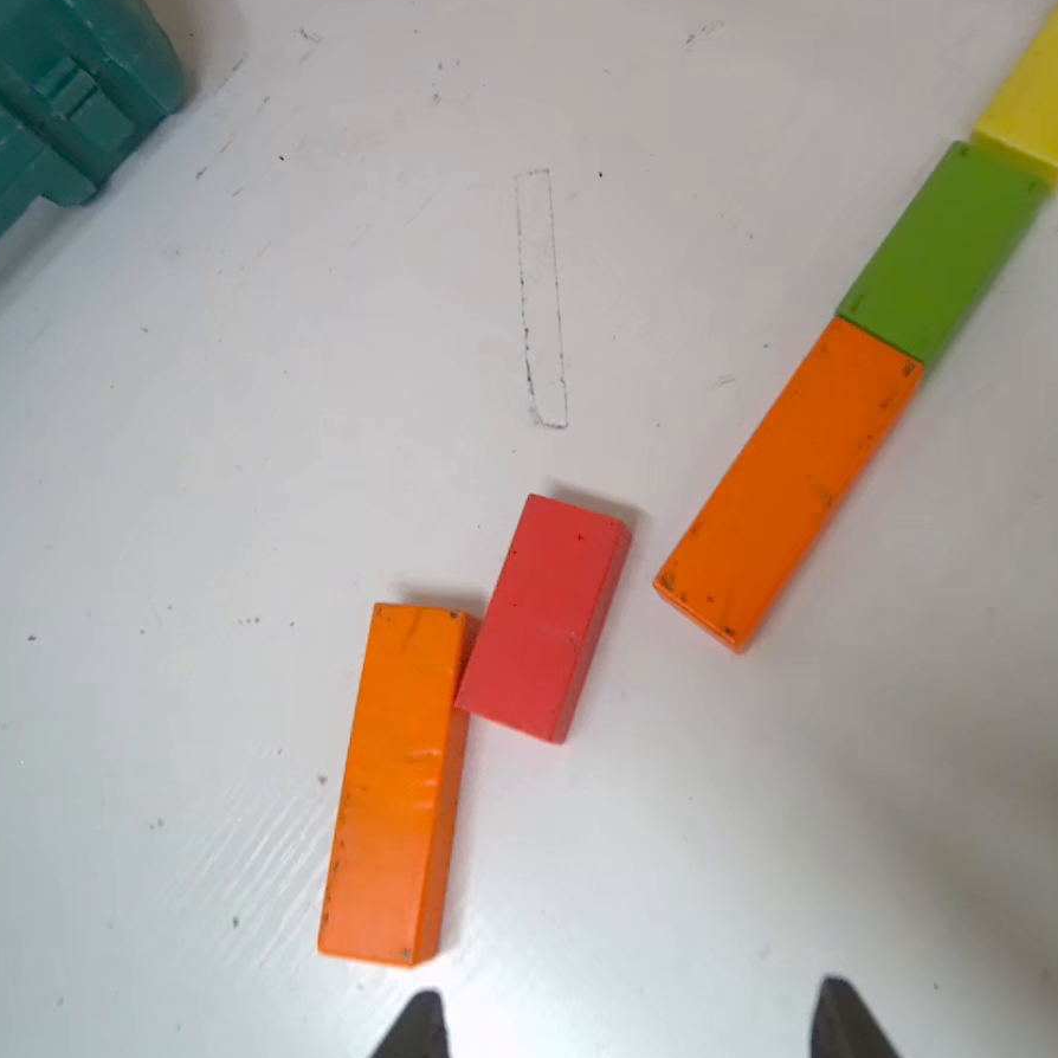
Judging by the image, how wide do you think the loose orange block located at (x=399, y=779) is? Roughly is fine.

3 cm.

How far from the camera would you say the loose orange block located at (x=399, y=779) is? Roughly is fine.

22 cm.

